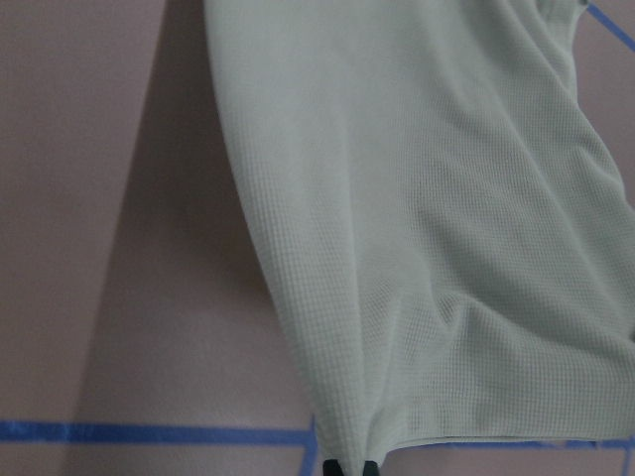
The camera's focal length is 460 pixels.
Of the spot at pixel (600, 117) and the spot at pixel (356, 28), the one farther from the camera is the spot at pixel (600, 117).
